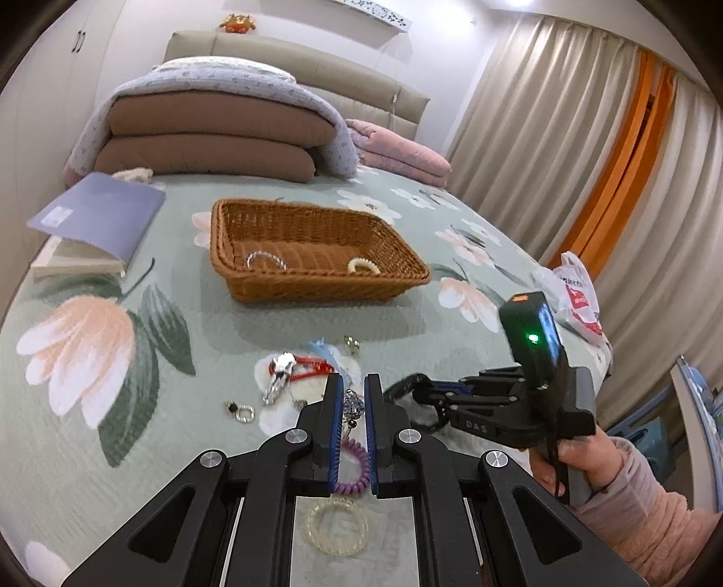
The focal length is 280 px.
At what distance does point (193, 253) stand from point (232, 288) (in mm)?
119

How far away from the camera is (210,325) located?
266 mm

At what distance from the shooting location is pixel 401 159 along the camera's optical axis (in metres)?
1.376

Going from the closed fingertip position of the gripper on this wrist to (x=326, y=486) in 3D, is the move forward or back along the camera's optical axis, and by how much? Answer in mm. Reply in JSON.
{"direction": "back", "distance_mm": 67}

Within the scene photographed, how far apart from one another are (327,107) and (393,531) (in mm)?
887

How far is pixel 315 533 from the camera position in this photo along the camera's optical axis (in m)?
0.156

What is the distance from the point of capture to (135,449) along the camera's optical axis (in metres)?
0.146

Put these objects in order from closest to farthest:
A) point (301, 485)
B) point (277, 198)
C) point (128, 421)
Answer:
point (301, 485) → point (128, 421) → point (277, 198)

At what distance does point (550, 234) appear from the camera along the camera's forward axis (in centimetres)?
148.4

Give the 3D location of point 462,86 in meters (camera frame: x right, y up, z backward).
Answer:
(0.975, 2.028, -1.794)

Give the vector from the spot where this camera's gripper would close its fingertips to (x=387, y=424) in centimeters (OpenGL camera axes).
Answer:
(1.1, -0.2, 4.7)

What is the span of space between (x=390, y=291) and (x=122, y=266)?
0.364 metres

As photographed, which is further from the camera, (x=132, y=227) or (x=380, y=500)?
(x=132, y=227)

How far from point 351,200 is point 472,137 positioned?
75.66 inches

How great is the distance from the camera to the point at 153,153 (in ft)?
1.479

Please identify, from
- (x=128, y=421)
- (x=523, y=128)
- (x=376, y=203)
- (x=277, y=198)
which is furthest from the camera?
(x=523, y=128)

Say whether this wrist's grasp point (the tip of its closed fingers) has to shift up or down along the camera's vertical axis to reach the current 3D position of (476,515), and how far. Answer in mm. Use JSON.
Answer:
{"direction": "down", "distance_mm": 19}

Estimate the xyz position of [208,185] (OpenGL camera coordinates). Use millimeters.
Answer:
(-336, 282, -529)

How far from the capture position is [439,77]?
5.533ft

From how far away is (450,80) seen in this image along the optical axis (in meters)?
1.727

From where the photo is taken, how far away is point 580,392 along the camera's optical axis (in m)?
0.154

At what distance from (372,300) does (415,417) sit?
184 mm

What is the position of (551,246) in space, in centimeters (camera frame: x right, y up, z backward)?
(129.6, 41.8, -148.6)

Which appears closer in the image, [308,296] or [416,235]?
[308,296]

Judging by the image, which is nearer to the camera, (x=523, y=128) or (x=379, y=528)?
(x=379, y=528)

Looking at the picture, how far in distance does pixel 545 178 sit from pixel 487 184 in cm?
51.1

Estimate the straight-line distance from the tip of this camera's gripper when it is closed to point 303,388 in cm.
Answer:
14.0
